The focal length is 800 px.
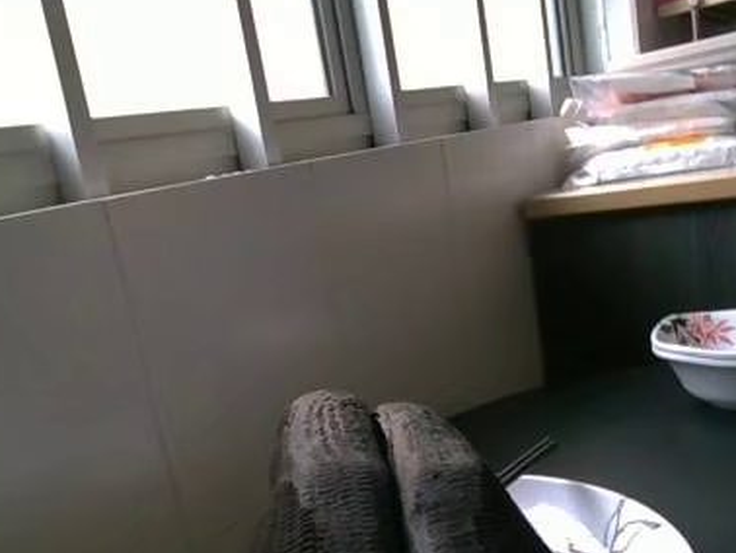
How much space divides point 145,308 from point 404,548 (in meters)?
0.43

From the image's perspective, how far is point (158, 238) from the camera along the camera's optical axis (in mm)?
487

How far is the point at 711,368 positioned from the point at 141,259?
0.42 m

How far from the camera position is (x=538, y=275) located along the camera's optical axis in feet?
2.91

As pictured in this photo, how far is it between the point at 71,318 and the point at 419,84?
21.55 inches

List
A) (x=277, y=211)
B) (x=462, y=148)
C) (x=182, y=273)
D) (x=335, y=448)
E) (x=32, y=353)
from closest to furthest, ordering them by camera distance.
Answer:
1. (x=335, y=448)
2. (x=32, y=353)
3. (x=182, y=273)
4. (x=277, y=211)
5. (x=462, y=148)

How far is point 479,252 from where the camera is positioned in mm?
807

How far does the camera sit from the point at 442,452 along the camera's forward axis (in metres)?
0.08

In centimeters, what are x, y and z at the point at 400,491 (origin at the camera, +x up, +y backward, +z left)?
(-2.0, -7.2, -0.3)

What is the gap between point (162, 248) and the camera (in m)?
0.49

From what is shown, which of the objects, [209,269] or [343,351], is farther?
[343,351]

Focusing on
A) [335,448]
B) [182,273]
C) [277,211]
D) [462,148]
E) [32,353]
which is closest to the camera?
[335,448]

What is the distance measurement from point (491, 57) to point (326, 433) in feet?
3.01

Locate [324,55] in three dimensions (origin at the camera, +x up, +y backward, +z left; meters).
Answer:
(0.209, -0.776, 0.043)

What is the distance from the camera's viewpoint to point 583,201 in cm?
83.6

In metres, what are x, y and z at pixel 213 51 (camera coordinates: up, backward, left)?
(0.181, -0.651, 0.126)

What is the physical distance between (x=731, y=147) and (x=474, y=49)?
11.57 inches

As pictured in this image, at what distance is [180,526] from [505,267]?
474 millimetres

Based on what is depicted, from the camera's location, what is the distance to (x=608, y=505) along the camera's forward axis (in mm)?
416

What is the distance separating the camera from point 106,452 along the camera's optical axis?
1.461 feet

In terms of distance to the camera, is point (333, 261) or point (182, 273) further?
point (333, 261)

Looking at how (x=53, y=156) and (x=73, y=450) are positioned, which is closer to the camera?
(x=73, y=450)

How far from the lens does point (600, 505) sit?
418 mm
